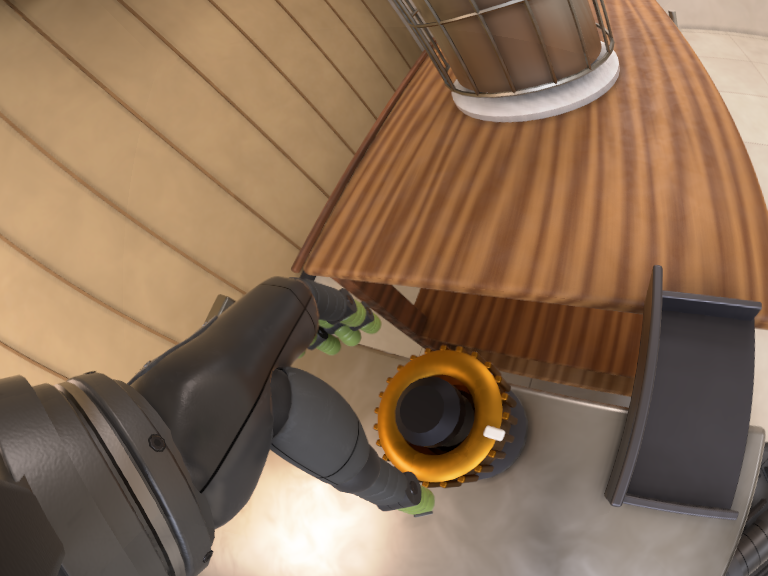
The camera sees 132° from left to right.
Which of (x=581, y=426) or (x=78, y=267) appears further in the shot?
(x=78, y=267)

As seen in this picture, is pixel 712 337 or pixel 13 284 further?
pixel 13 284

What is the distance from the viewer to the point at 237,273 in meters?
1.737

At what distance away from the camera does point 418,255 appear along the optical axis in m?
0.505

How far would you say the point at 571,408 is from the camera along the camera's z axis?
280 millimetres

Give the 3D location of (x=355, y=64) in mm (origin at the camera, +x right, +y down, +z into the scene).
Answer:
(-223, -1747, 2190)

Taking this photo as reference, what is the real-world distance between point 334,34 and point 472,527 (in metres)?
2.798

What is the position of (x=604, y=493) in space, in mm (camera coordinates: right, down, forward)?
(202, 188, 217)

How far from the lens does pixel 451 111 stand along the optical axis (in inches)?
26.05

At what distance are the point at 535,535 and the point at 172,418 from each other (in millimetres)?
332

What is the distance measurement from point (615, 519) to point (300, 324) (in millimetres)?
323

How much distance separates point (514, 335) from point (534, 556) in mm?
565

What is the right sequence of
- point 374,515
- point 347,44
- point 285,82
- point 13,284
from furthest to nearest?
point 347,44 > point 285,82 > point 13,284 > point 374,515

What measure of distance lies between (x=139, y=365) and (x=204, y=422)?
1769 mm

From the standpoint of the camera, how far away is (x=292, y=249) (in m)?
2.007

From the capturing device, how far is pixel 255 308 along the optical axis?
0.107m

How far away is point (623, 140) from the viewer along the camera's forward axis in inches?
15.08

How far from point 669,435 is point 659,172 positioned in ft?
1.119

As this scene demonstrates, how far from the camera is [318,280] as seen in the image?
2076 mm

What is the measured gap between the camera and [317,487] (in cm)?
39.0

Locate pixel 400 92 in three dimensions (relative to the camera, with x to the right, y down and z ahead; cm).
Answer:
(4.7, -55.9, 83.8)

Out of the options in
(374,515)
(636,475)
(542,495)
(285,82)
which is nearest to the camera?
(636,475)

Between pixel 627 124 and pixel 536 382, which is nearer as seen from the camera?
pixel 627 124
